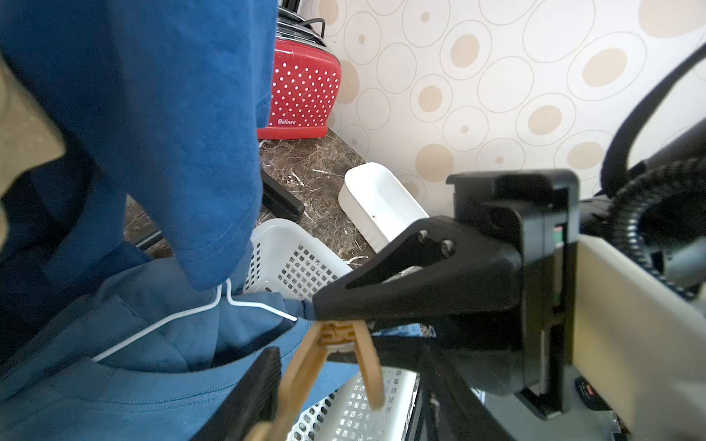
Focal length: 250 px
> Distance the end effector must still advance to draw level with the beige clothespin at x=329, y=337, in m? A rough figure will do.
0.01m.
